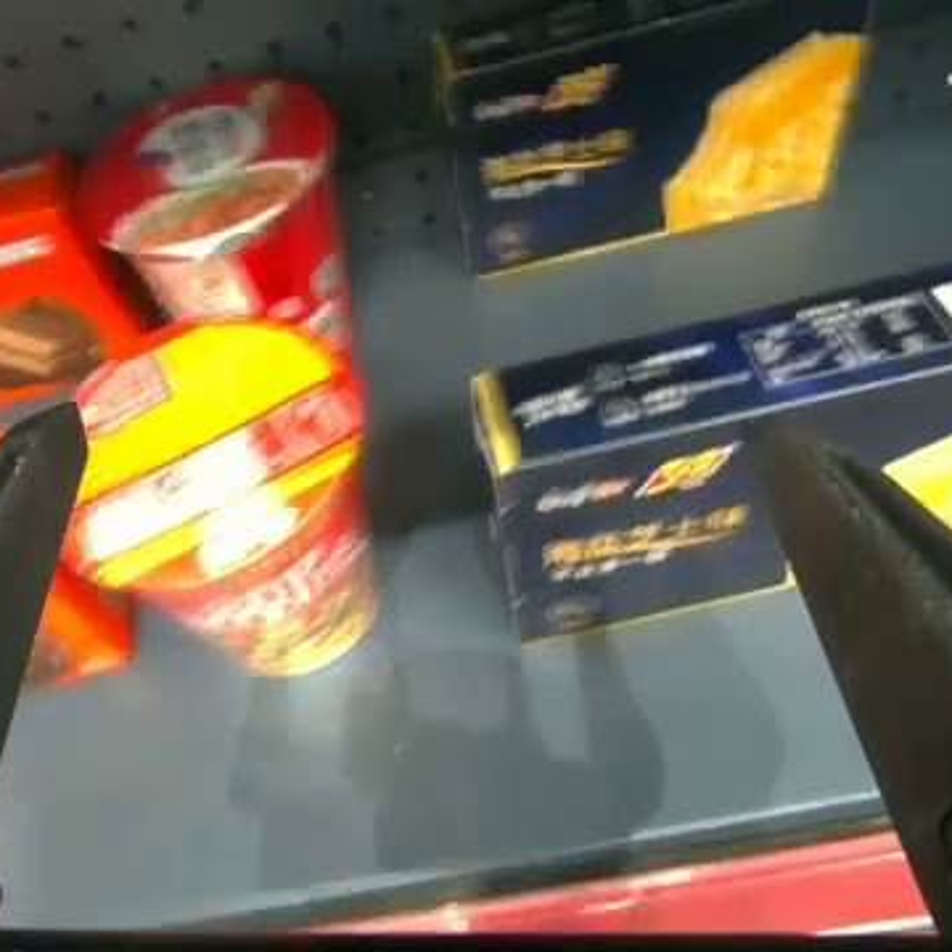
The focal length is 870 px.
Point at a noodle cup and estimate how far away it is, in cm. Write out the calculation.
Position in the image: (207, 186)
Opposite edges: (94, 230), (336, 209)
Size in the image = √((336 - 94)² + (230 - 209)²) = 243 px
True size ≈ 9.1 cm
Depth = focal length · true size / size in the image = 870 · 9.1 / 243 = 32.6 cm
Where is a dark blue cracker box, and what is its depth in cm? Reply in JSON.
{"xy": [942, 366], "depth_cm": 21.6}
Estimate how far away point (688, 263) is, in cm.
39.5
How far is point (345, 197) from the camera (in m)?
0.42
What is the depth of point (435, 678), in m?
0.31
